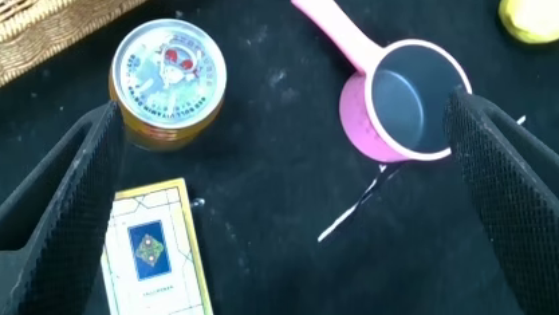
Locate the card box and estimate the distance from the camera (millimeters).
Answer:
(154,274), 280 millimeters

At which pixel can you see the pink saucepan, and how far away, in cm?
(398,105), 36.0 cm

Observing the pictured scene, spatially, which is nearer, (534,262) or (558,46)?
(534,262)

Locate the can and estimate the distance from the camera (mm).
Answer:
[169, 79], 223 mm

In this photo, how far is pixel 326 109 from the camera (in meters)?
0.343

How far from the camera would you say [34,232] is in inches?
2.91

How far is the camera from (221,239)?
1.006 feet

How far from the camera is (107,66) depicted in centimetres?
29.4

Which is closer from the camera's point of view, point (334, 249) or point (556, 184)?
point (556, 184)

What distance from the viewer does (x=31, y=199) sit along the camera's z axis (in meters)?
0.080

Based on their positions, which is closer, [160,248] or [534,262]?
[534,262]

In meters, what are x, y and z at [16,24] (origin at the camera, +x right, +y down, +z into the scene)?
(-0.140, -0.071, 0.216)

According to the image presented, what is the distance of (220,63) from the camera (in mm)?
232

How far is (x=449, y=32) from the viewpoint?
1.280 feet

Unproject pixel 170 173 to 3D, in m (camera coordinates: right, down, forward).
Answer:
(-0.076, 0.011, 0.300)

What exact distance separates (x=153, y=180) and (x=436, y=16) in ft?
0.925

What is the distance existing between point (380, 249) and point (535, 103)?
0.213 m

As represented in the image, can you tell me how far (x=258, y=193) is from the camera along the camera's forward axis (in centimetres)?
31.8

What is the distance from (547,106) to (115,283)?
404 millimetres
